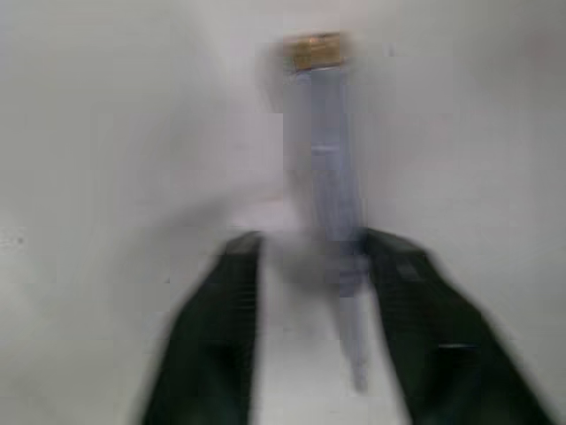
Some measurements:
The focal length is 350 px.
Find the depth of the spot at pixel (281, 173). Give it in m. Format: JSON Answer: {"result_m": 0.092}
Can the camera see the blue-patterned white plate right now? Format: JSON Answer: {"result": false}
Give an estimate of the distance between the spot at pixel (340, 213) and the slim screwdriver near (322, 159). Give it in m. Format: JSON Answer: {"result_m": 0.016}
